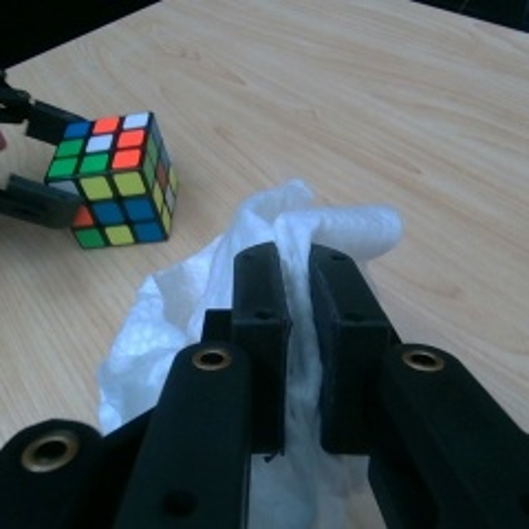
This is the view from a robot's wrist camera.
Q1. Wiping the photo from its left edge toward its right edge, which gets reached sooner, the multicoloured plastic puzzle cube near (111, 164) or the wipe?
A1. the multicoloured plastic puzzle cube

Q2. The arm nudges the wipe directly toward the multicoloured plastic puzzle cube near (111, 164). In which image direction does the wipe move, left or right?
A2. left

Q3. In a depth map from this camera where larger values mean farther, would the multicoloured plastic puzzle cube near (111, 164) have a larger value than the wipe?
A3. yes

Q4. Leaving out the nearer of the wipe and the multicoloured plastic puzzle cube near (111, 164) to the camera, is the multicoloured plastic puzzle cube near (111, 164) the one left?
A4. yes

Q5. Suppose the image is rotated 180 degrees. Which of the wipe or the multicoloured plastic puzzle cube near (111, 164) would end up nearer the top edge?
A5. the wipe

